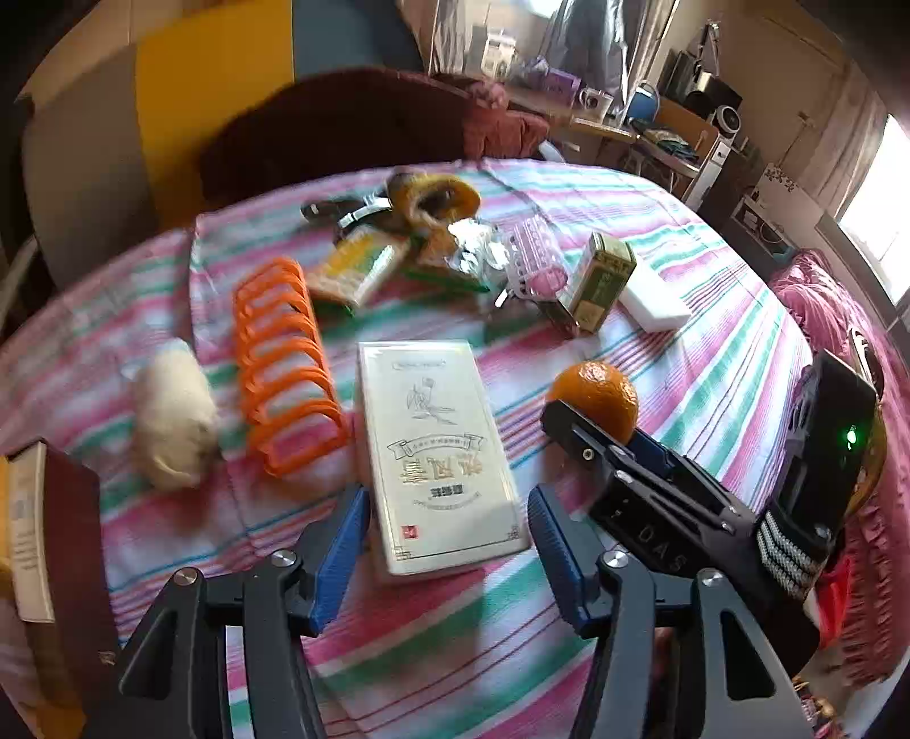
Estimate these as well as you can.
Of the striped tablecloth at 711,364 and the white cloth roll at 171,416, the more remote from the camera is the striped tablecloth.
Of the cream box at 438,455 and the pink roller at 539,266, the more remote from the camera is the pink roller.
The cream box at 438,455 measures 47 millimetres across.
